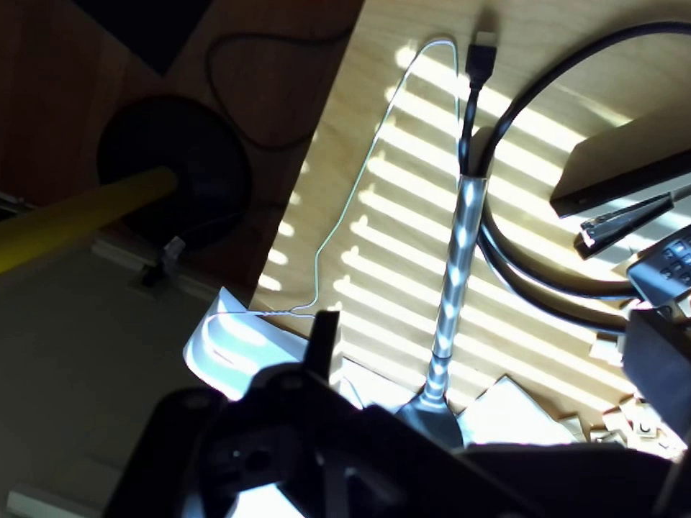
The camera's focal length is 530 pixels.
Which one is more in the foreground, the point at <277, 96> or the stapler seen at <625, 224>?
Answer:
the stapler seen at <625, 224>
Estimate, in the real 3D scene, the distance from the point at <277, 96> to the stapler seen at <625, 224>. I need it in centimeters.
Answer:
approx. 90.7 cm
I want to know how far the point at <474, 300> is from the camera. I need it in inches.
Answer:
approx. 18.3 in
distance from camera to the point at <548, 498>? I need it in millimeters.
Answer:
approx. 82 mm
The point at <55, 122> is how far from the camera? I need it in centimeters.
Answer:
approx. 129.9 cm
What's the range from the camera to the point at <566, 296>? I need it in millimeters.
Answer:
approx. 448 mm
